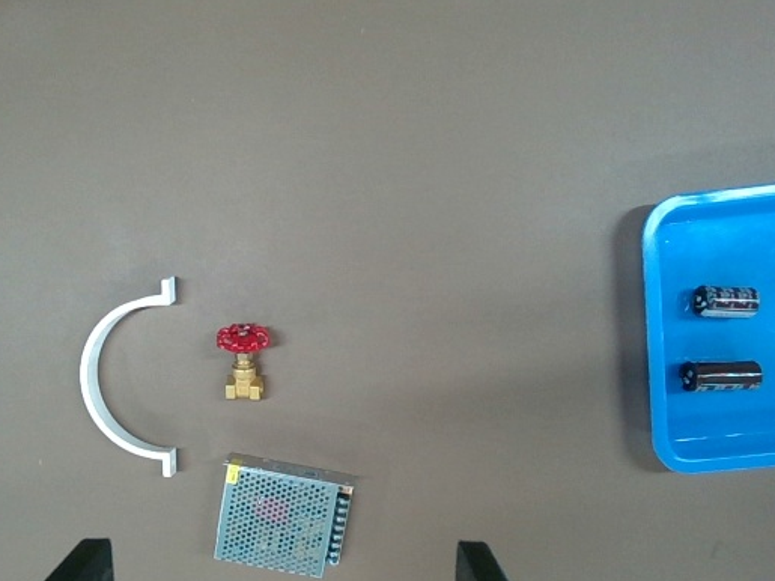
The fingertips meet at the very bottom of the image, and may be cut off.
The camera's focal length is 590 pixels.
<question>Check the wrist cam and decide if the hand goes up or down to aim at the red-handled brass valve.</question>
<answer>up</answer>
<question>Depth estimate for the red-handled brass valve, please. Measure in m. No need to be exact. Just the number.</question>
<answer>0.55</answer>
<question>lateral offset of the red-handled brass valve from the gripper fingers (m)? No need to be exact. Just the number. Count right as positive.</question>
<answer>-0.07</answer>
